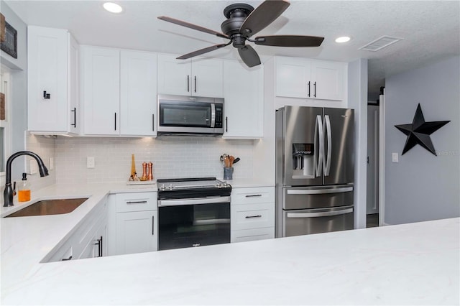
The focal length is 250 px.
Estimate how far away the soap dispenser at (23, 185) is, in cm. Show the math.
Opposite edges: (24, 172), (24, 202)
Physical size ≈ 21.6 cm
Size in pixels = 202 − 172 = 30 px
Distance = focal length × physical size ÷ size in pixels = 250 × 21.6 ÷ 30 = 180.0 cm
